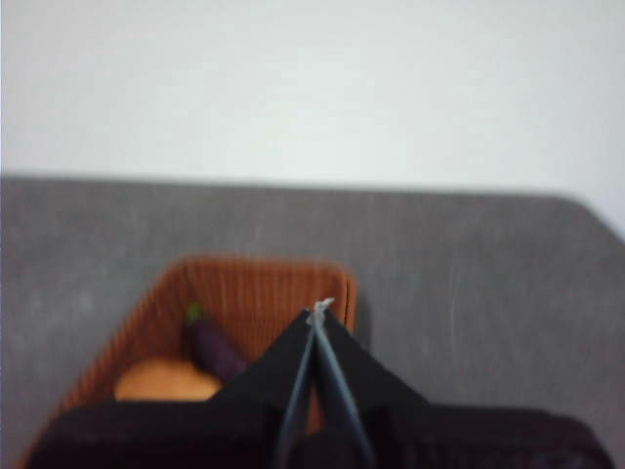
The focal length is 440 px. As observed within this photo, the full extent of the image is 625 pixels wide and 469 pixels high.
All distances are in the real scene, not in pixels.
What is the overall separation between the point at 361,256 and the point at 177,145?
1.290 ft

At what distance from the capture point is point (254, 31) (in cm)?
66.2

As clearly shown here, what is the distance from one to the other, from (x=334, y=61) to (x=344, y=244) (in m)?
0.289

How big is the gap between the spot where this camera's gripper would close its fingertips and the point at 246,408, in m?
0.077

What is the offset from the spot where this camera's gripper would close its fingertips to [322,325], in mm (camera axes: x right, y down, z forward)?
(1, -1, -18)

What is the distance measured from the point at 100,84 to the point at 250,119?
245mm

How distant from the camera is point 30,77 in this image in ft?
2.339

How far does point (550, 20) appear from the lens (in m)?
0.632

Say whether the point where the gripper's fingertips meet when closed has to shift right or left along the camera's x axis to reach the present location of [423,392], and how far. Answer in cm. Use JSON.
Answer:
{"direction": "right", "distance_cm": 9.3}

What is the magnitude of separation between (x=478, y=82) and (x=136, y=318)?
0.587 metres

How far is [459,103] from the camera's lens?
699 mm

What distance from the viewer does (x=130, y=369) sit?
1.185 ft

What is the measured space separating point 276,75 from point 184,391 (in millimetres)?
529

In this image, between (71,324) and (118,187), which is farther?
(118,187)

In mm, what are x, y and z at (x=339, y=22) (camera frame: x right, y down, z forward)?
(28, -309, 650)

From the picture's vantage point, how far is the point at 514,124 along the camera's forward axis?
28.01 inches

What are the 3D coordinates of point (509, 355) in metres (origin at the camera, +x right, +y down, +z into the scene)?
(0.188, 0.122, 0.440)

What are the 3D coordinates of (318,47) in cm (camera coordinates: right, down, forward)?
(-0.2, -28.1, 66.9)

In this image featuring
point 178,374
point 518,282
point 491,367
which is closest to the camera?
point 178,374

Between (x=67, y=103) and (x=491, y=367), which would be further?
(x=67, y=103)

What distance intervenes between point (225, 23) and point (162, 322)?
0.469 metres

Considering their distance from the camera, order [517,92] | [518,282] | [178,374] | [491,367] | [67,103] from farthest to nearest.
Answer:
[67,103]
[517,92]
[518,282]
[491,367]
[178,374]

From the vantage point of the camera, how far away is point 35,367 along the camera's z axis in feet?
1.341

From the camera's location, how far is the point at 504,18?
2.082 feet

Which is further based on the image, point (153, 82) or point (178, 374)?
point (153, 82)

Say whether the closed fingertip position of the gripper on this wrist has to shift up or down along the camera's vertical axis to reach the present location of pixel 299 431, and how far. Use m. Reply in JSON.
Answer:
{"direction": "down", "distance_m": 0.018}

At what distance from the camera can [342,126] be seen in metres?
0.729
